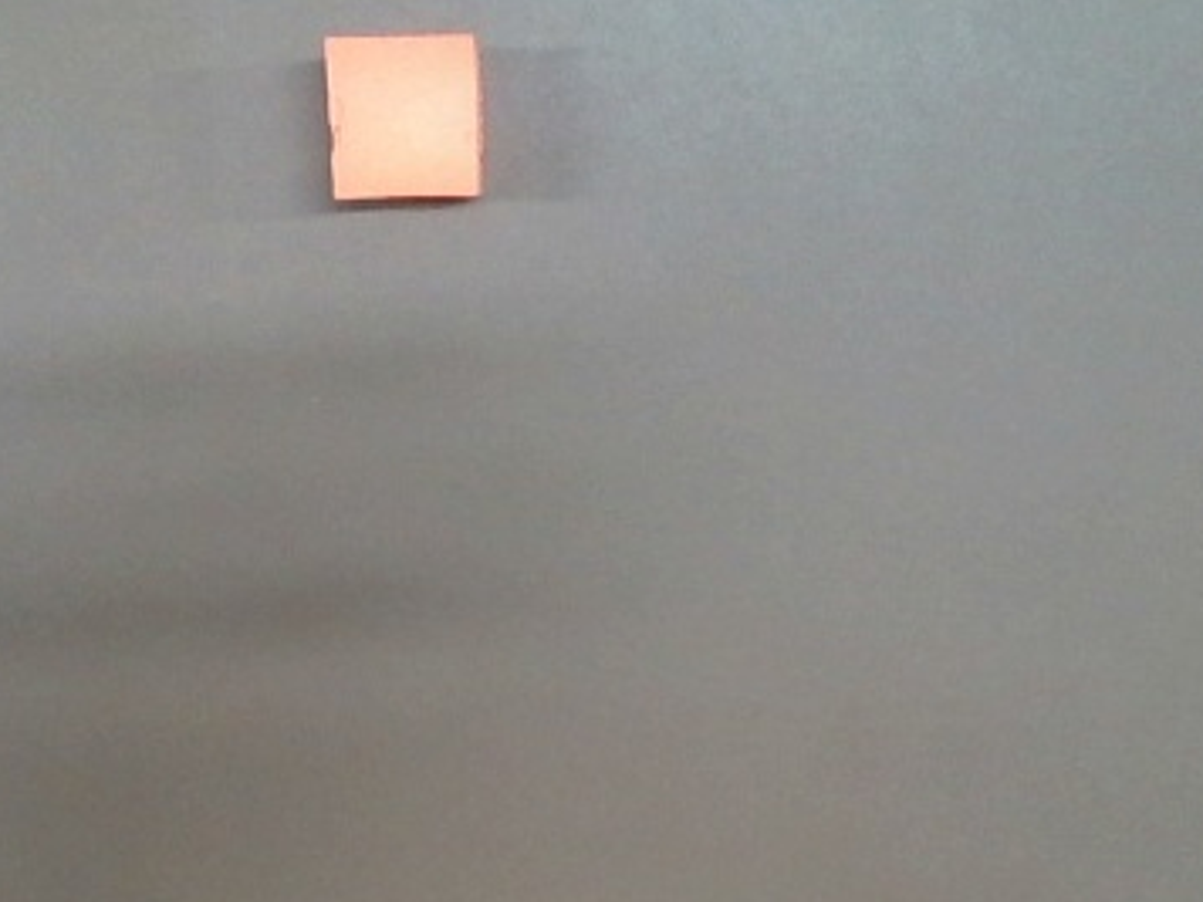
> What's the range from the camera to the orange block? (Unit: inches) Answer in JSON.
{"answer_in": 20.4}
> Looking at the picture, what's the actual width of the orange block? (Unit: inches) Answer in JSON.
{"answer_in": 2.4}
